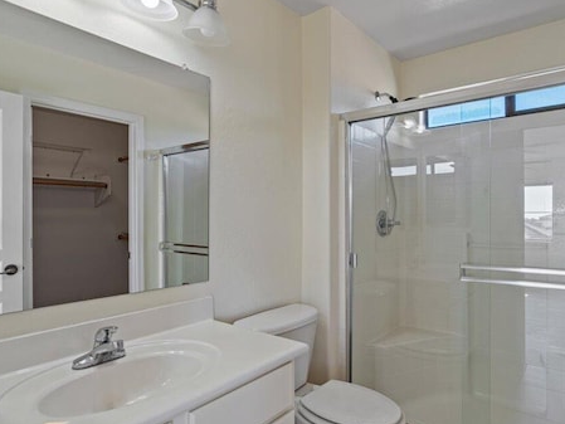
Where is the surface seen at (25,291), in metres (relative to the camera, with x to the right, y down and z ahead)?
(-0.77, 0.24, 1.19)

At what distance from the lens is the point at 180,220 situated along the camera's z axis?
1.56 m

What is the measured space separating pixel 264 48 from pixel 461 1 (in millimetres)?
1116

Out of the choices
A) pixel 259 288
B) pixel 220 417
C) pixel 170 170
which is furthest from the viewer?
pixel 259 288

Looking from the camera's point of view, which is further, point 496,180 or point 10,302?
point 496,180

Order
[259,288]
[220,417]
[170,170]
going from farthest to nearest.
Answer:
1. [259,288]
2. [170,170]
3. [220,417]

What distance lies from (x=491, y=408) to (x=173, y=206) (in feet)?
6.56

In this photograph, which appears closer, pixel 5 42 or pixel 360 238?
pixel 5 42

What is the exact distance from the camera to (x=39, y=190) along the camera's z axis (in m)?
1.23

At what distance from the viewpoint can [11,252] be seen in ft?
3.85

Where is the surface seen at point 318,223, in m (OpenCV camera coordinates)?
(0.22, 0.07, 2.05)

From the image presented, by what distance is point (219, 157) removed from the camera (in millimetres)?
1685

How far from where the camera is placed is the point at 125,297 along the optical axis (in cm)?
137

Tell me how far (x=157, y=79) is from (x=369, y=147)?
127cm

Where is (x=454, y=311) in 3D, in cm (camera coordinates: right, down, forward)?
(109, 63, 212)

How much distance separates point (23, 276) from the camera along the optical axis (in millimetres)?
1188

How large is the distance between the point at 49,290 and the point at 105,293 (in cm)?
16

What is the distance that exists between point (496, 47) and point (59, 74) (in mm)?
2423

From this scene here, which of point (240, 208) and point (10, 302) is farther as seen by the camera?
point (240, 208)

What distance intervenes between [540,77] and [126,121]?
5.72 feet

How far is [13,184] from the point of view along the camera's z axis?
3.86 feet

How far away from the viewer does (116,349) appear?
119 centimetres

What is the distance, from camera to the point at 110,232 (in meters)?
1.39
